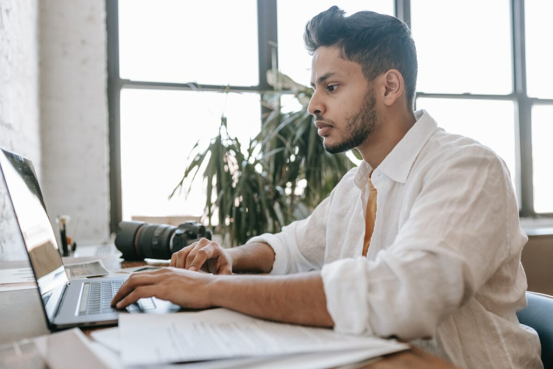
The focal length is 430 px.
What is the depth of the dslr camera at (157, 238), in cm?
148.4
